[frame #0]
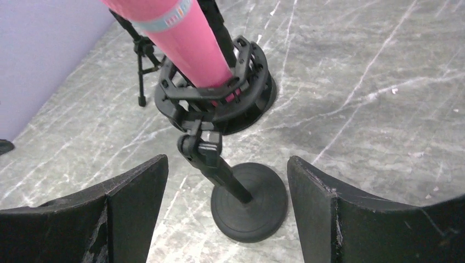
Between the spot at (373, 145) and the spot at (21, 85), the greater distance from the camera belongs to the spot at (21, 85).
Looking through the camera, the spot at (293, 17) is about 19.7 inches away.
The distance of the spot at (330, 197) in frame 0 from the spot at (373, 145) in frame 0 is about 11.4 inches.
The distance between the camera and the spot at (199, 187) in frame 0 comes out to 14.7 inches.
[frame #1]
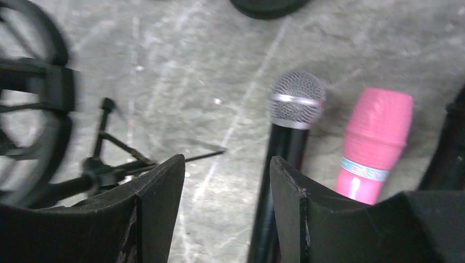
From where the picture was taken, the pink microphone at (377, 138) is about 7.0 inches away.
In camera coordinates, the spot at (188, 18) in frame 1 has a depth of 10.5 inches.
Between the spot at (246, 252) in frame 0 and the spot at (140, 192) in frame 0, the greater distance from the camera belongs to the spot at (246, 252) in frame 0.
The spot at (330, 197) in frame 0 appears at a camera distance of 3.2 inches.
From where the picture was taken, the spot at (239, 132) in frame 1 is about 10.2 inches away.
